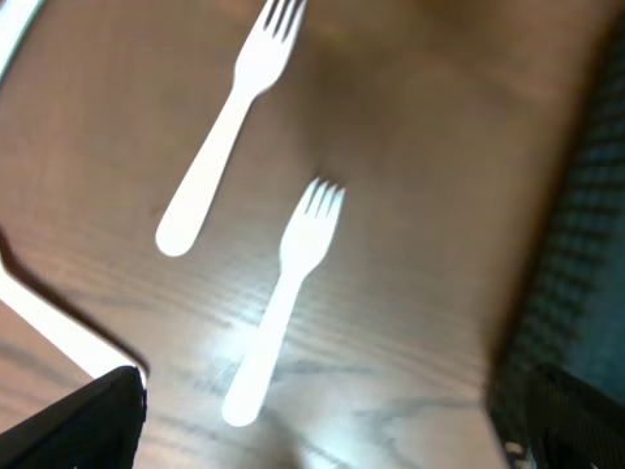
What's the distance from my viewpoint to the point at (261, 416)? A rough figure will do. ~28cm.
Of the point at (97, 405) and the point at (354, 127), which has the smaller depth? The point at (97, 405).
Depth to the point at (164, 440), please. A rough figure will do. ~28cm.
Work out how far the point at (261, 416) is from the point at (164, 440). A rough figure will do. ~6cm.
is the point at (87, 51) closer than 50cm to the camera Yes.
